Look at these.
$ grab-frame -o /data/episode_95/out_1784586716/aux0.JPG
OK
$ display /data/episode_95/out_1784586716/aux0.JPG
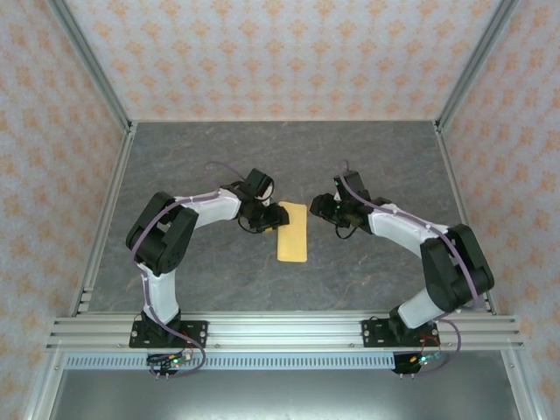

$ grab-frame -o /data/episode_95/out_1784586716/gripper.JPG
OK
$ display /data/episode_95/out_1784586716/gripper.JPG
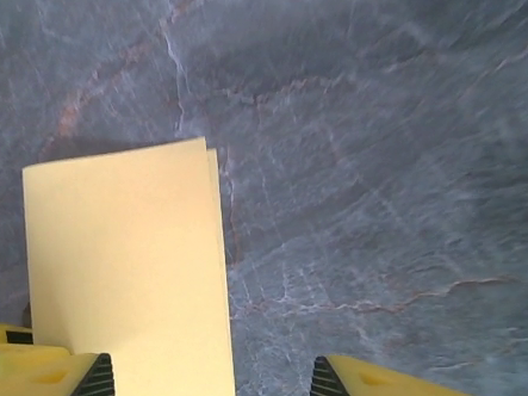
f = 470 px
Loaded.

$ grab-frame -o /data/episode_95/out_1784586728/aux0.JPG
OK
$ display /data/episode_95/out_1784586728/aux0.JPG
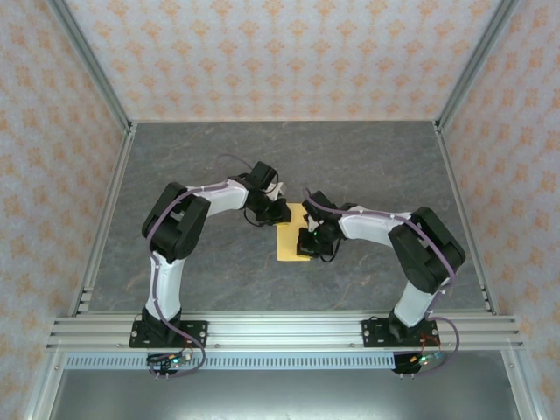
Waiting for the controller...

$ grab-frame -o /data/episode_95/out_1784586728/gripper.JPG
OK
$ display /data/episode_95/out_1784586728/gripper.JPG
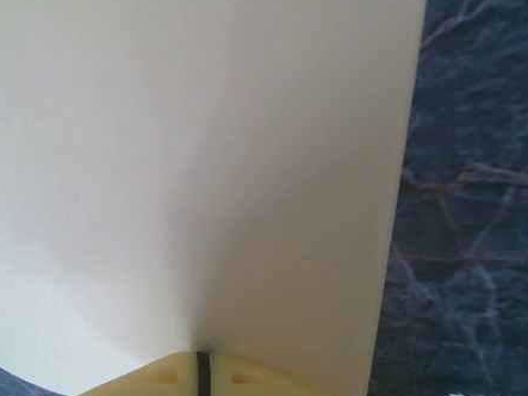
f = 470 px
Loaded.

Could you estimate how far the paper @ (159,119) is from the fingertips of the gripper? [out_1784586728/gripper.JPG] roughly 53 mm
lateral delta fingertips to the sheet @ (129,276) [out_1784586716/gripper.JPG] Maybe 32 mm left.
